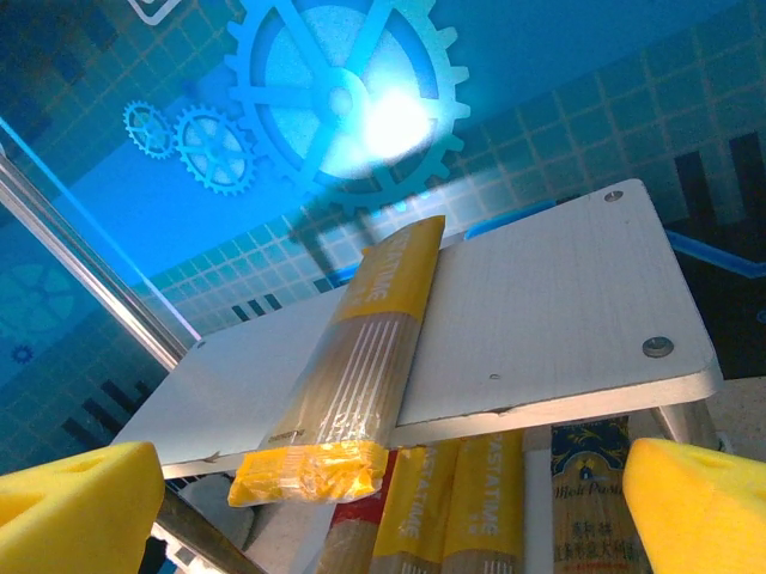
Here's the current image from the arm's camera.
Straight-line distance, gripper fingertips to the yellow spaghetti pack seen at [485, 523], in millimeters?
about 432 millimeters
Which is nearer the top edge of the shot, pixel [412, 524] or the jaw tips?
the jaw tips
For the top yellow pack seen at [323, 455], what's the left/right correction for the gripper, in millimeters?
left 32 millimeters
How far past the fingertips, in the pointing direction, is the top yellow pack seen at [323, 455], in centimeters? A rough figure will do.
about 10 centimeters
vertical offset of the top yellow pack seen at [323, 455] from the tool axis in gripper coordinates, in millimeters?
down 103 millimeters
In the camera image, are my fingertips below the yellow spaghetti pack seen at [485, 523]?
no
